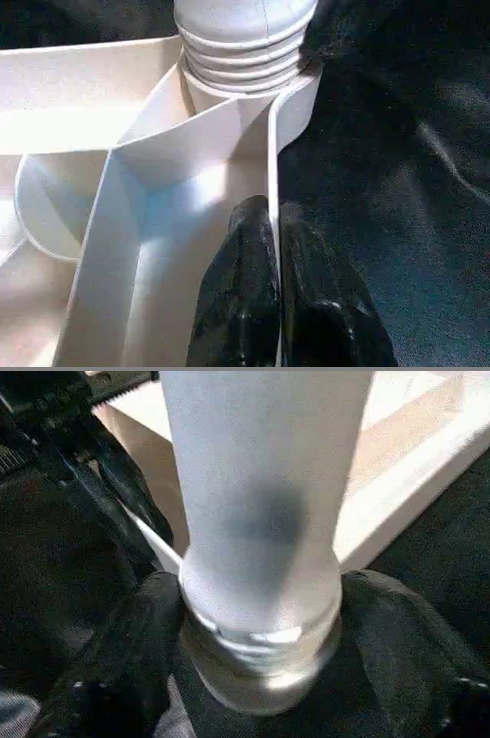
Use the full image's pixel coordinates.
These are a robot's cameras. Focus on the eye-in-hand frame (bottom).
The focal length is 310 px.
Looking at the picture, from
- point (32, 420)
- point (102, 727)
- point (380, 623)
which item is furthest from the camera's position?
point (32, 420)

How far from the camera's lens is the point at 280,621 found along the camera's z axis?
0.072 m

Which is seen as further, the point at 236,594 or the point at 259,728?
the point at 259,728

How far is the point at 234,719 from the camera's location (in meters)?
0.134

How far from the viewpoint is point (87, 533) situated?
216 millimetres

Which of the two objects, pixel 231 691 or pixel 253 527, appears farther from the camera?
pixel 231 691

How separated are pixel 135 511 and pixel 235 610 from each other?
105mm

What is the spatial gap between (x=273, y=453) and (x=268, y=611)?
0.037 metres

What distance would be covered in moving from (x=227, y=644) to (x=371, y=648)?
3.5 centimetres

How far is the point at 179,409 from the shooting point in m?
0.050

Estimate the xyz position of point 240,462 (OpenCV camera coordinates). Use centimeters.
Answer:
(-0.1, -1.5, 5.0)

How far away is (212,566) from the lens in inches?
2.68

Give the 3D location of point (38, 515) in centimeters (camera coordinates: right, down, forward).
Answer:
(-15.4, -2.9, 23.0)

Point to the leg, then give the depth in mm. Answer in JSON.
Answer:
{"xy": [262, 500], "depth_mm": 54}

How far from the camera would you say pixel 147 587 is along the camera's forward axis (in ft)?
0.239

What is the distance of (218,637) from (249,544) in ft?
0.092

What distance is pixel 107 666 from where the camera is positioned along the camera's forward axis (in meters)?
0.052

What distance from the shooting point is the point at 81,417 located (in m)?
0.140
